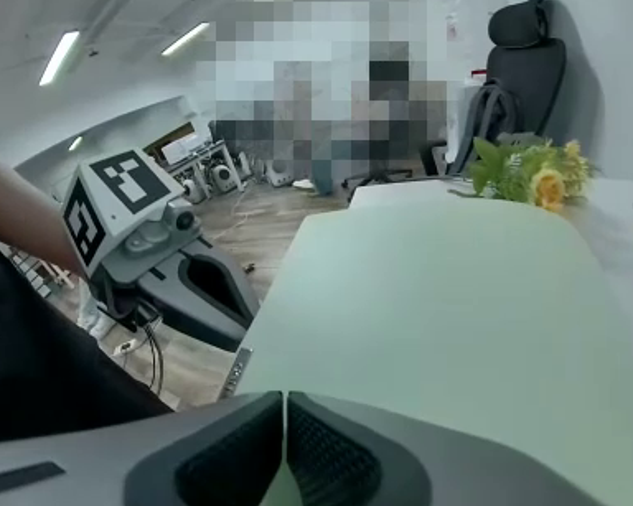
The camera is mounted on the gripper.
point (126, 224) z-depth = 14.2 centimeters.
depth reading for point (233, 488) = 5.8 centimeters.
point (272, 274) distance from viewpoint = 164.0 centimeters.
